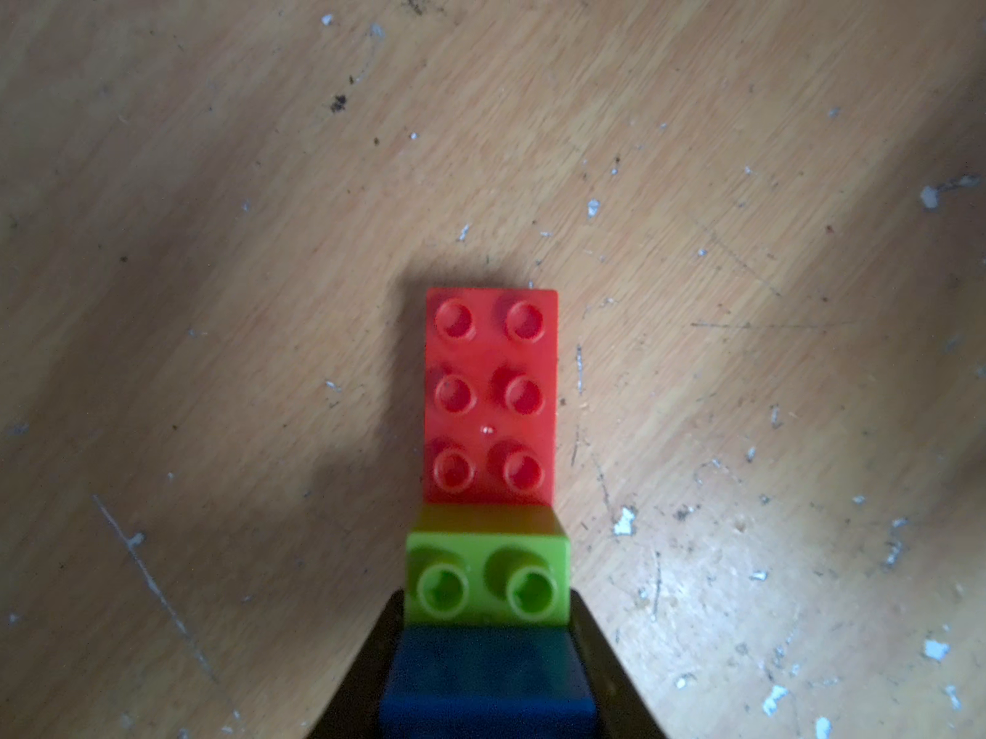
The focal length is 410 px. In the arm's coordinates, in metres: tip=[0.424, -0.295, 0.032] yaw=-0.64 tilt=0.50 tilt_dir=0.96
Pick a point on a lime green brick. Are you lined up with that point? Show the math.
Lime green brick: at (488, 586)
Going straight down, the gripper lands at: (476, 607)
Offset right in the picture: about 0.003 m
Offset up in the picture: about 0.011 m
Picture right, in the arm's axes = (cos(yaw), sin(yaw)) = (cos(-0.64), sin(-0.64)) = (0.802, -0.597)
Picture up, in the arm's axes = (-sin(yaw), cos(yaw)) = (0.597, 0.802)
Move = offset right * picture right + offset up * picture up = 0.003 * (0.802, -0.597) + 0.011 * (0.597, 0.802) = (0.009, 0.007) m
Goal = tip + move = (0.424, -0.295) + (0.009, 0.007) = (0.433, -0.288) m
Length of the move = sqrt(0.009^2 + 0.007^2) = 0.011 m
Lined up (within 0.02 m)? 0.011 < 0.02, so yes
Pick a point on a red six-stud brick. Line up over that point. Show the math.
Red six-stud brick: at (488, 392)
Going straight down, the gripper lands at: (476, 607)
Offset right in the picture: about 0.003 m
Offset up in the picture: about 0.046 m
Picture right, in the arm's axes = (cos(yaw), sin(yaw)) = (cos(-0.64), sin(-0.64)) = (0.802, -0.597)
Picture up, in the arm's axes = (-sin(yaw), cos(yaw)) = (0.597, 0.802)
Move = offset right * picture right + offset up * picture up = 0.003 * (0.802, -0.597) + 0.046 * (0.597, 0.802) = (0.030, 0.035) m
Goal = tip + move = (0.424, -0.295) + (0.030, 0.035) = (0.454, -0.260) m
Length of the move = sqrt(0.030^2 + 0.035^2) = 0.046 m
Lined up before the move (within 0.02 m)? 0.046 >= 0.02, so no
